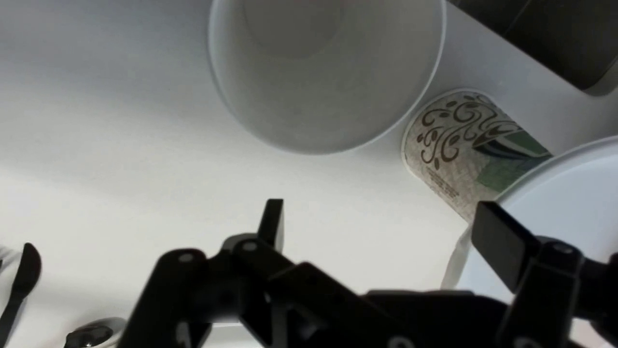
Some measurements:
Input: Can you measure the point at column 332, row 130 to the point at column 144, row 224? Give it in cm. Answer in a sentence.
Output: That's roughly 22.2 centimetres.
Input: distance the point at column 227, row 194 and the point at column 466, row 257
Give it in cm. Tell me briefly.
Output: Around 18.8 centimetres, point to point.
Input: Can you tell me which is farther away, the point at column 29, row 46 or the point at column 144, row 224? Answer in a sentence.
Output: The point at column 144, row 224 lies farther out.
